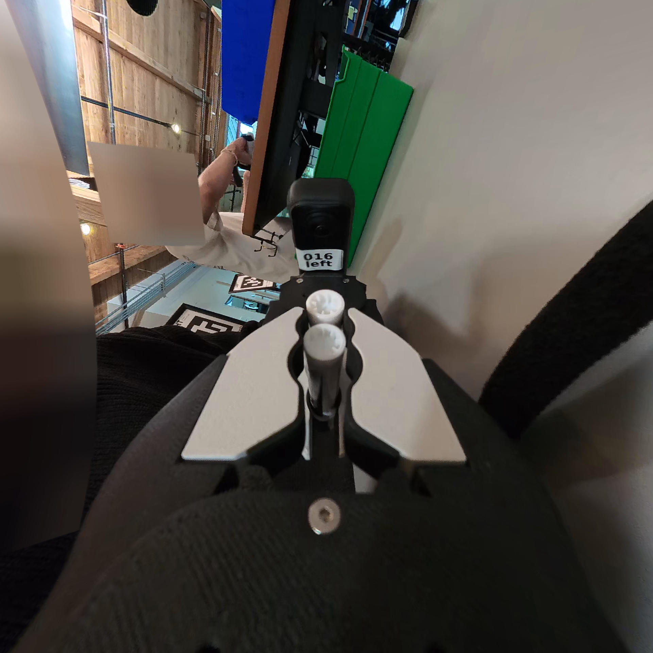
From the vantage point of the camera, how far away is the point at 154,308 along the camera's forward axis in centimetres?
430.3

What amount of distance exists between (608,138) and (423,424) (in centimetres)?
11.8

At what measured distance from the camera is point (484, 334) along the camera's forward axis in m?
0.13

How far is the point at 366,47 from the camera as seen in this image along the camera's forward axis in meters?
1.30

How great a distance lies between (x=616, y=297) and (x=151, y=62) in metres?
5.24

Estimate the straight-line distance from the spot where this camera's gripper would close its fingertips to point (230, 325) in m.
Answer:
1.03

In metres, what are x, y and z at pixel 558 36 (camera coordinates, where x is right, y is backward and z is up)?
(0.110, -0.129, 0.137)

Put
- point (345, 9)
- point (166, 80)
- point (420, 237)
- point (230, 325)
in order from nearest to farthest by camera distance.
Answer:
1. point (420, 237)
2. point (345, 9)
3. point (230, 325)
4. point (166, 80)

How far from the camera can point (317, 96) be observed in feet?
2.29

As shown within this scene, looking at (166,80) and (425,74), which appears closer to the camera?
(425,74)

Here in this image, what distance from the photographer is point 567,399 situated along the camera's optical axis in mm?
88

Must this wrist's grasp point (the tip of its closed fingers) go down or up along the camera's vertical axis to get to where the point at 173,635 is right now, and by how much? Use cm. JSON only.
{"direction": "down", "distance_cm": 4.9}

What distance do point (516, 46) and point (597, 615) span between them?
0.25m

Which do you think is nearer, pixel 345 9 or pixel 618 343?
pixel 618 343

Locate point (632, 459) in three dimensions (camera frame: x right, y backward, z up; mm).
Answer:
(77, -69, -34)

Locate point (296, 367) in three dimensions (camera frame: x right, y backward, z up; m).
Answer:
(-0.011, -0.101, -0.015)

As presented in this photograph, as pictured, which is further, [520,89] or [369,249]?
[369,249]

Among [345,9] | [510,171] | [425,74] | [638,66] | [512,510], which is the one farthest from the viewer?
[345,9]

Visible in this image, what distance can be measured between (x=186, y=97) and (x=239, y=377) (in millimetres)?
6579

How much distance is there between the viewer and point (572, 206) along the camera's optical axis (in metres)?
0.10

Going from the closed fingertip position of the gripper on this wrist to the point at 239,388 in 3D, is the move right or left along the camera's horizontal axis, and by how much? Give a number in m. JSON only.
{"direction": "left", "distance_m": 0.026}

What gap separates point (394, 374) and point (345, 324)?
0.144 ft

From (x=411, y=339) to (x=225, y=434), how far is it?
161 millimetres

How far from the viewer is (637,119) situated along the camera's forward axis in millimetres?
87

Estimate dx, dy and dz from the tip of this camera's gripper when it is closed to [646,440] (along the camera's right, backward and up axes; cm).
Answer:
(7.9, 7.8, -3.5)

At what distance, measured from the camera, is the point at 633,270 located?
63 mm

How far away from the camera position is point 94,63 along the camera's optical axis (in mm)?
2938
